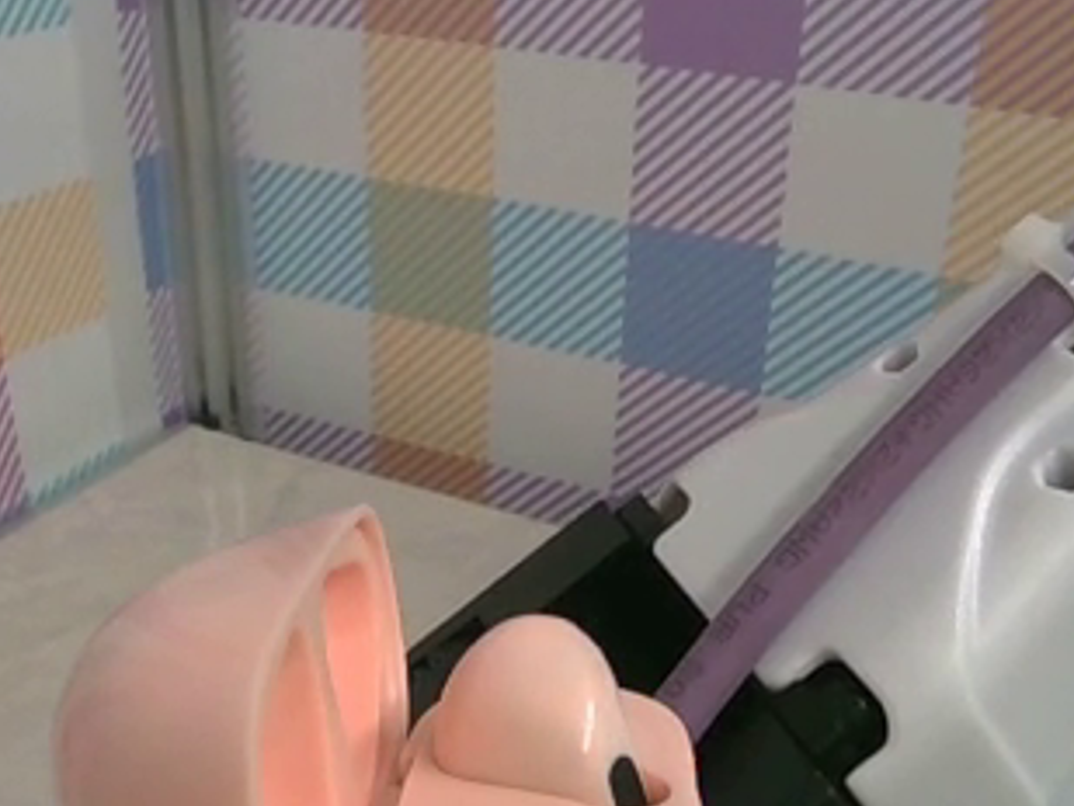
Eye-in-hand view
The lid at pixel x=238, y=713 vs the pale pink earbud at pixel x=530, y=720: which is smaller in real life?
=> pale pink earbud
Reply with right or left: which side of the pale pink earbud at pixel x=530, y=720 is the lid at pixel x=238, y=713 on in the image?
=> left
